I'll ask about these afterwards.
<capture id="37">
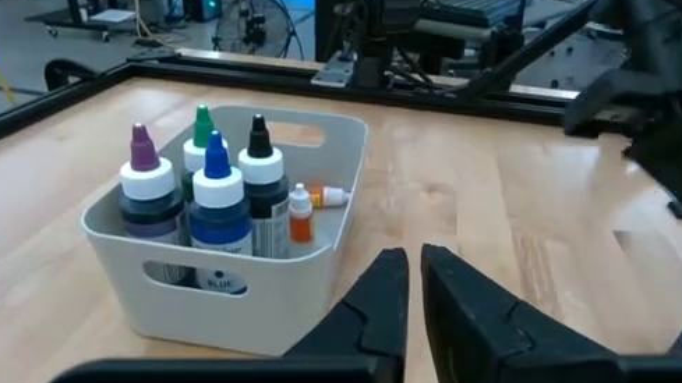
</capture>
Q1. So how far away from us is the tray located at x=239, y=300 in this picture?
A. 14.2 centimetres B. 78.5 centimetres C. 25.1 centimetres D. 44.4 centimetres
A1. C

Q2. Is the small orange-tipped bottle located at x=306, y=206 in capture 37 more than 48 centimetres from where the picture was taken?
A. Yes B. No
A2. B

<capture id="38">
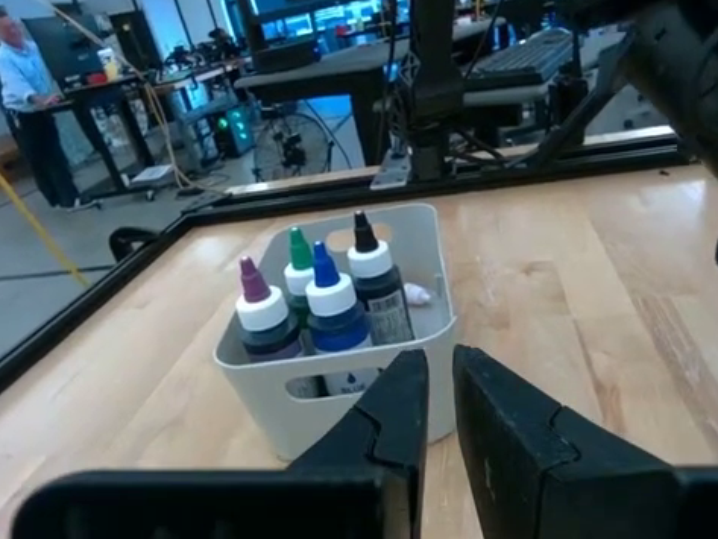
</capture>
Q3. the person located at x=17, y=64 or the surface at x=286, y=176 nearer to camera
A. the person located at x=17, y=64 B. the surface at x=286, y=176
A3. B

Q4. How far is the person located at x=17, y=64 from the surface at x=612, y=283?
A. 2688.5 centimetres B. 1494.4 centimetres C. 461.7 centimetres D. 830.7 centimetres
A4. C

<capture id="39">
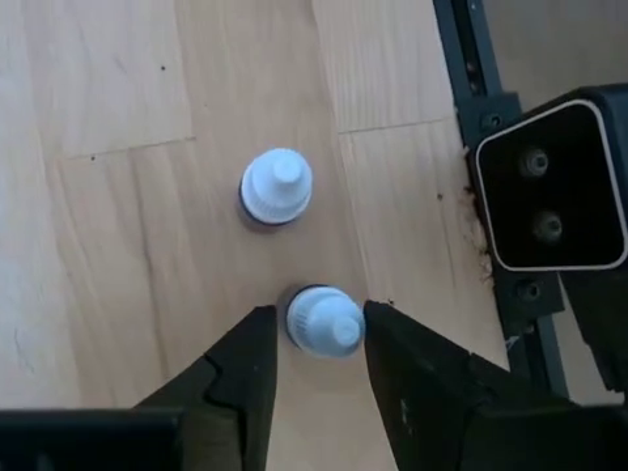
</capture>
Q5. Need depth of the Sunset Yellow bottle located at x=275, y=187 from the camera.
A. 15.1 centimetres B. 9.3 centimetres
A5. B

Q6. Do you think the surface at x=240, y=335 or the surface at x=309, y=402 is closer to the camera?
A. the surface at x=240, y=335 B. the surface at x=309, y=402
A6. A

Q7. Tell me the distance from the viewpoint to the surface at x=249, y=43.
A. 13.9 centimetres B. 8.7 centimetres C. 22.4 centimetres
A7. A

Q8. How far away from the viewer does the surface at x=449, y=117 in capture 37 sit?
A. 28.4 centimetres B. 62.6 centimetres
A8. B

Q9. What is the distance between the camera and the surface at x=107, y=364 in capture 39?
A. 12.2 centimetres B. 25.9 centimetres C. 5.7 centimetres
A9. A

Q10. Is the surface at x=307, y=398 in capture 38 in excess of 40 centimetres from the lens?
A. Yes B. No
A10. B

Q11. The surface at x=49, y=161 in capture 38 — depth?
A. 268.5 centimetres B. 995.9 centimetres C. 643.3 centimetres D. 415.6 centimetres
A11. D

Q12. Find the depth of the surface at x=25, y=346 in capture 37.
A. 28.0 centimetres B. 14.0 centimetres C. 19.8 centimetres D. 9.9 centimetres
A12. A

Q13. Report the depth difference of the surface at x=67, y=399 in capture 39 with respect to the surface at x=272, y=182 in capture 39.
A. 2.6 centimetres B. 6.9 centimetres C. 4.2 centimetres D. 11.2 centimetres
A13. A

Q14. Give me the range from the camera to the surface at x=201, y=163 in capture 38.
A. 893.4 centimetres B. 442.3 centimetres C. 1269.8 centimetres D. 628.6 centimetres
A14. B

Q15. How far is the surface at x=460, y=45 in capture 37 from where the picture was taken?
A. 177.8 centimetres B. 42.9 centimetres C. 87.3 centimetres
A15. C

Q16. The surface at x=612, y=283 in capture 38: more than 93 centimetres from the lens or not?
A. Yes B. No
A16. B

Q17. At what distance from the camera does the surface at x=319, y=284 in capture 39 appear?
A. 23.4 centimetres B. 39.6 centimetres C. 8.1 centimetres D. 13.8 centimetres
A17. D

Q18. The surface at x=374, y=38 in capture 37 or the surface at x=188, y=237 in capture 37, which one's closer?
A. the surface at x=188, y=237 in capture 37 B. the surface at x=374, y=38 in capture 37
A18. A

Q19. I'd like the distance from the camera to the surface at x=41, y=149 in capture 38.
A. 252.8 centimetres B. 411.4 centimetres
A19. B

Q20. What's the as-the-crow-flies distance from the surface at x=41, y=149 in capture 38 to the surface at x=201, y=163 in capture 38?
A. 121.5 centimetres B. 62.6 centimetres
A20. A

